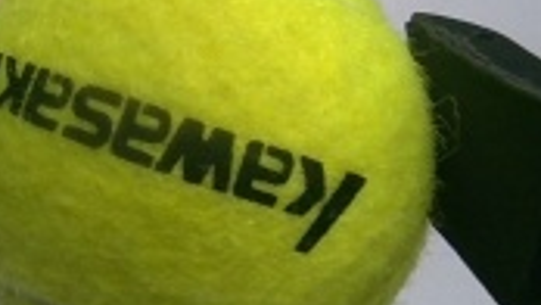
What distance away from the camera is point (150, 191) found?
8.0 centimetres

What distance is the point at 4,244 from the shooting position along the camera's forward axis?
86 millimetres

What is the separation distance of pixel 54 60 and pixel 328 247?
0.041m

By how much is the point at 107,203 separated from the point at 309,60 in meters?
0.030

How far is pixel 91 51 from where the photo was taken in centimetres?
8.0

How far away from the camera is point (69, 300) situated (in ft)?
0.280

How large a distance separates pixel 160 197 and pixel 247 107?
0.015 metres

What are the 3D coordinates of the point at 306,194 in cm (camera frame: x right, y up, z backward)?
(0.4, -0.5, -8.4)

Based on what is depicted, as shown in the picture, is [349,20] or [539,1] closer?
[349,20]

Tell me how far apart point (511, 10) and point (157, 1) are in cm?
48.7

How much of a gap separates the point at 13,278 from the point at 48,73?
1.12 inches

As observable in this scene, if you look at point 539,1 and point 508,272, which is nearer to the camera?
point 508,272

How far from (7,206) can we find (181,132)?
1.02 inches

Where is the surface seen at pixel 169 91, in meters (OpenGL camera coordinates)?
(-0.012, 0.007, -0.079)

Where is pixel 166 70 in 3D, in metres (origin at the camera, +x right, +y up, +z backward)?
(-0.012, 0.010, -0.079)

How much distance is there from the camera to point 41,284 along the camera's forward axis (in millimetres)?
85

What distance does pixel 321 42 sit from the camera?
3.37 inches

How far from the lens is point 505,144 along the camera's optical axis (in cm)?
9.5

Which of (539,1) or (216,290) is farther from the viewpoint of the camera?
(539,1)

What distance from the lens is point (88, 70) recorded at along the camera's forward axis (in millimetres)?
79

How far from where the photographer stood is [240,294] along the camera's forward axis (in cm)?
8.4
